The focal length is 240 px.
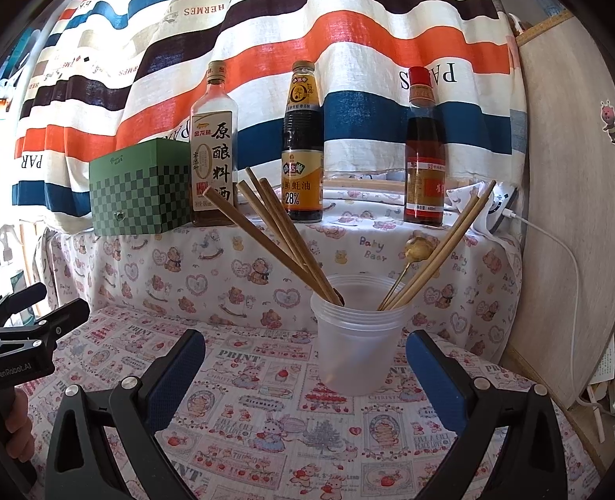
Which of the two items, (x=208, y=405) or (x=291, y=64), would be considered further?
(x=291, y=64)

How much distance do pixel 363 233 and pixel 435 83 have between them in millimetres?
271

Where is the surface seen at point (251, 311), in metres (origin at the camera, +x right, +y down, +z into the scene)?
(-0.078, 0.086, 0.326)

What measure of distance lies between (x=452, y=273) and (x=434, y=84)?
29.0 cm

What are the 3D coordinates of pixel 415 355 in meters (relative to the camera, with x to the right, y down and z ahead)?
(0.048, 0.046, 0.092)

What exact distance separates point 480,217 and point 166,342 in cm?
48.9

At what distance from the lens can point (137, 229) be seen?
289 mm

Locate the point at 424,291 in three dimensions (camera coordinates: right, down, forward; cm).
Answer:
(15.9, 5.5, 30.0)

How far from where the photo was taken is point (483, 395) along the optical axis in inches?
2.02

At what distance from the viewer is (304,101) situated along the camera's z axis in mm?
286

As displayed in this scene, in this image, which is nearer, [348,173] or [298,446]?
[298,446]

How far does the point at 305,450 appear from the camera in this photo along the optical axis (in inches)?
5.70

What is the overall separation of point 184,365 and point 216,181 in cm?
27.6

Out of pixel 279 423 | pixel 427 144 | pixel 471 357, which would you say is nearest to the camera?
pixel 279 423

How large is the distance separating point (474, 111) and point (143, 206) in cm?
48.4

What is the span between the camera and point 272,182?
0.371 meters

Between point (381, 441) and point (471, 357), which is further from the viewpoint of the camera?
point (471, 357)

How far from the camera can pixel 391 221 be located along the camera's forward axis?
1.139 feet

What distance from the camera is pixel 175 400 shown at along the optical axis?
66mm

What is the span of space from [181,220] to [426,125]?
0.391 m

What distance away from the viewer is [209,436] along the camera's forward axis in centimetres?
14.8

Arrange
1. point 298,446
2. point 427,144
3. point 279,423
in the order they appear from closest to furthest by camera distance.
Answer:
1. point 298,446
2. point 279,423
3. point 427,144

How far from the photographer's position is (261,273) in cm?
31.4
